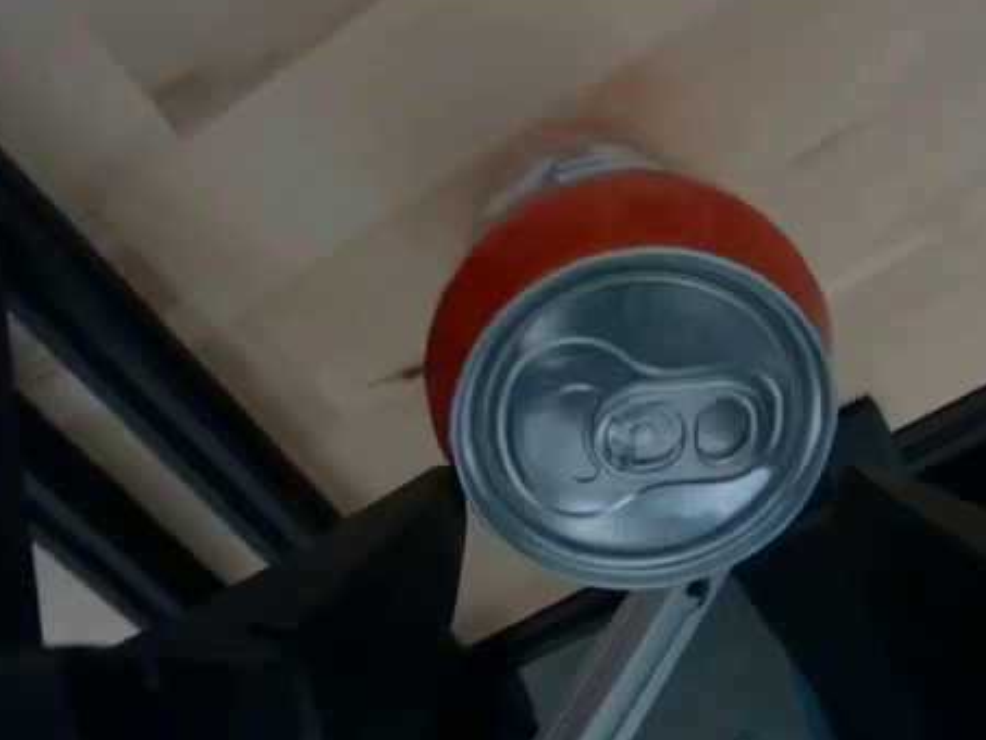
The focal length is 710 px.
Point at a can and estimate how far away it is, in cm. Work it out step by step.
Pixel: (627, 371)
Endpoints: (448, 286), (822, 473)
Apparent span = sqrt((822 - 448)**2 + (473 - 286)**2) = 418 px
Actual span ~ 6.1 cm
Distance from the camera = focal length * actual span / apparent span = 710 * 6.1 / 418 = 10.4 cm
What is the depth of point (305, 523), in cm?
23.8
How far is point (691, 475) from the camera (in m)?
0.103
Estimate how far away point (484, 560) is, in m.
0.267
